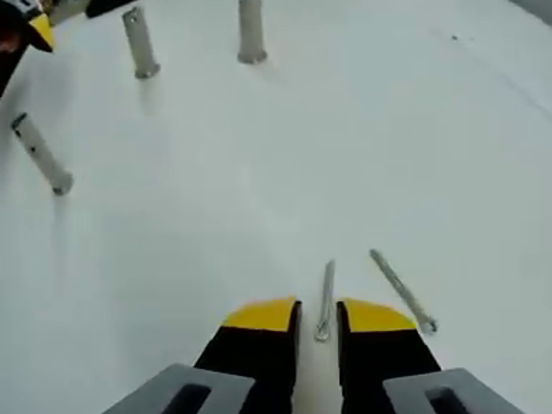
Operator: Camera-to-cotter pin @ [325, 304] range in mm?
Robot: 130 mm
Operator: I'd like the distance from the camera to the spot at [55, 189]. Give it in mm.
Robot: 166 mm
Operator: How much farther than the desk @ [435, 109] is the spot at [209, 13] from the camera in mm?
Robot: 115 mm
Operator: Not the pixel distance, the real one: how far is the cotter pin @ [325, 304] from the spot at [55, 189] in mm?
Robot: 188 mm
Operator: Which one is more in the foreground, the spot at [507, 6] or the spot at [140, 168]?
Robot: the spot at [140, 168]
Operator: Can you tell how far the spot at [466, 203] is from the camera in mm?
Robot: 156 mm
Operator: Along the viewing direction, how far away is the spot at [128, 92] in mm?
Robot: 227 mm
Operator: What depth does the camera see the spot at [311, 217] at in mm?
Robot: 156 mm
